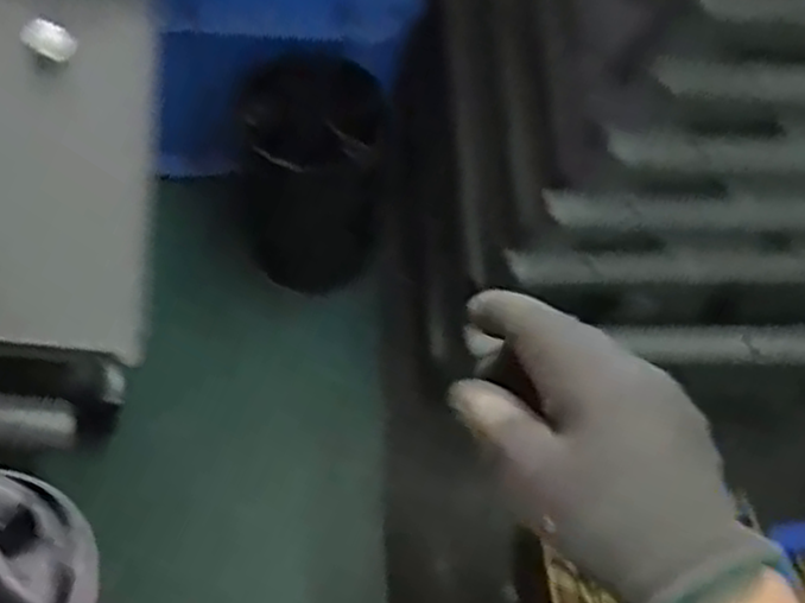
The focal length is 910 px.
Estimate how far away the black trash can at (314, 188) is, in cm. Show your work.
Edges: (317, 53), (317, 294)
Physical span ≈ 17.1 cm
Apparent span = 294 − 53 = 241 px
Distance from the camera = focal length × physical span / apparent span = 910 × 17.1 / 241 = 64.6 cm
